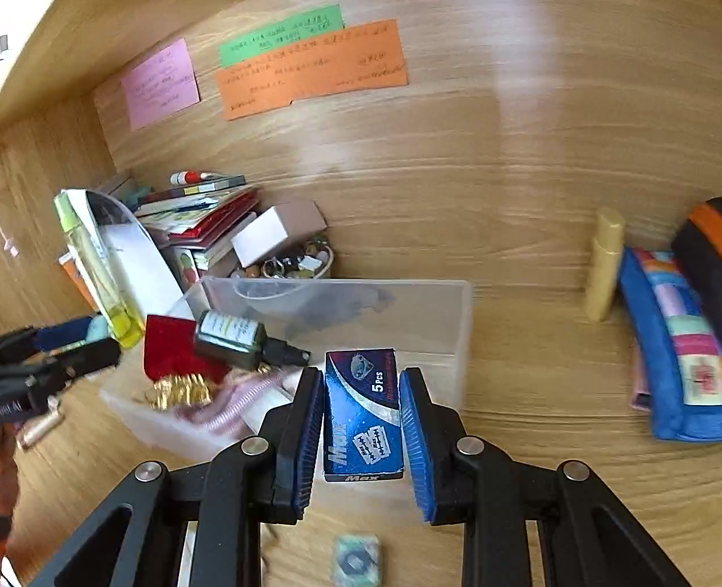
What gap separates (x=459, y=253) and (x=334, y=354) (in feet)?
0.84

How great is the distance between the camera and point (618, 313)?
11.01 inches

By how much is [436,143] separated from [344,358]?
9.66 inches

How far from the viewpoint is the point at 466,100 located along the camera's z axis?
0.858 feet

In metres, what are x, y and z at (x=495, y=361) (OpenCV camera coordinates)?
(0.113, 0.057, 0.276)

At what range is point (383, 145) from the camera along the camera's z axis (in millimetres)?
313

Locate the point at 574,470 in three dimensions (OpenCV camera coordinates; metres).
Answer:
(0.050, 0.041, 0.064)

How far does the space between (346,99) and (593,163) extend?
23.4 centimetres

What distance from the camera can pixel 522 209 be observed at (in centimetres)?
30.1

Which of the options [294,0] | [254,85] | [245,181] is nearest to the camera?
[294,0]

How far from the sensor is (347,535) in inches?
7.16

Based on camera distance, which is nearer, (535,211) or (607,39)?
(607,39)

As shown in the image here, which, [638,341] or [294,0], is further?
[294,0]

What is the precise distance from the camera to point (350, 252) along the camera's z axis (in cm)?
39.4

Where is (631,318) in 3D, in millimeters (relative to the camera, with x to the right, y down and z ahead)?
(218, 21, 223)

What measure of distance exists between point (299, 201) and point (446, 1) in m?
0.26

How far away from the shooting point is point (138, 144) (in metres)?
0.40

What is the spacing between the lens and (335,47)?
0.27m

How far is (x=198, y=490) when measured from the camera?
0.07 meters

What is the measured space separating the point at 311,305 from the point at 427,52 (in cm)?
24.4

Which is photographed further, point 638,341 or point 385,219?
point 385,219

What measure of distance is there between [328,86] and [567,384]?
1.096 feet

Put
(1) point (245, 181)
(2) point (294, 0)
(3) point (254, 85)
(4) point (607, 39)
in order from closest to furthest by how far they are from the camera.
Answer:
(4) point (607, 39)
(2) point (294, 0)
(3) point (254, 85)
(1) point (245, 181)
